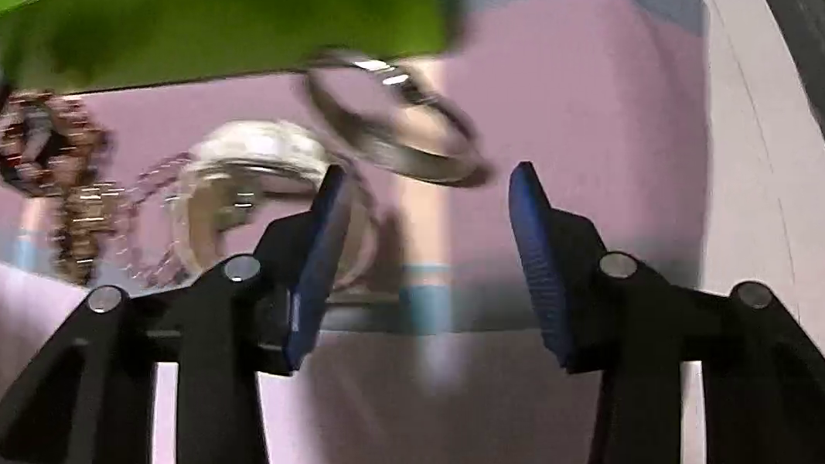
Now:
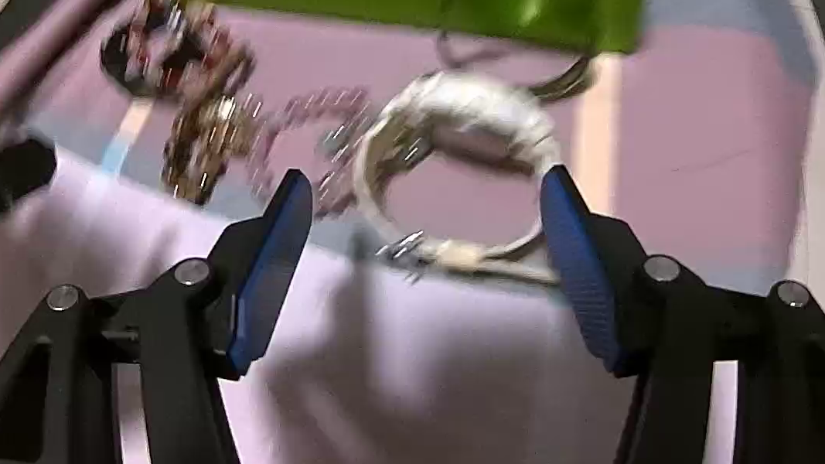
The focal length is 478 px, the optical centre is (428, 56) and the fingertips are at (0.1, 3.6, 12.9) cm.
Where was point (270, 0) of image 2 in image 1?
[123, 79]
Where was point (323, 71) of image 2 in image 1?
[172, 136]
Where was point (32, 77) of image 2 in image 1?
out of view
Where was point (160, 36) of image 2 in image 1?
[34, 137]
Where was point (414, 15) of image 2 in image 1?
[237, 62]
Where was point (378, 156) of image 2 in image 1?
[210, 213]
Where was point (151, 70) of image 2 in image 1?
[29, 171]
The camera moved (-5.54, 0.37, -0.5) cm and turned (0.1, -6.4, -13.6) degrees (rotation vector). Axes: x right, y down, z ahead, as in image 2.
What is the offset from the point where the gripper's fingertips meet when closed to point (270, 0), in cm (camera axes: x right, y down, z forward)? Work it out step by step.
Match in image 1: (123, 79)
Lens distortion: too large to triangulate
Depth by eye ≈ 22.5 cm
Right of the camera ≈ -7.8 cm
Down from the camera ≈ -2.8 cm
Offset = (right, down, depth) - fingertips = (-7.8, -2.8, 22.5) - (0.1, 3.6, 12.9) = (-7.9, -6.4, 9.6) cm
Between the fingers? no
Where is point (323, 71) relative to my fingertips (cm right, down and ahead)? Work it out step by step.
Match in image 1: (172, 136)
Lens distortion: too large to triangulate
Depth by eye ≈ 20.7 cm
Right of the camera = (x - centre x) * depth / focal length = (323 - 428) * 20.7 / 478 = -4.5 cm
Down from the camera = (y - centre y) * depth / focal length = (71 - 56) * 20.7 / 478 = 0.6 cm
Offset = (right, down, depth) - fingertips = (-4.5, 0.6, 20.7) - (0.1, 3.6, 12.9) = (-4.6, -3.0, 7.8) cm
Between the fingers? no
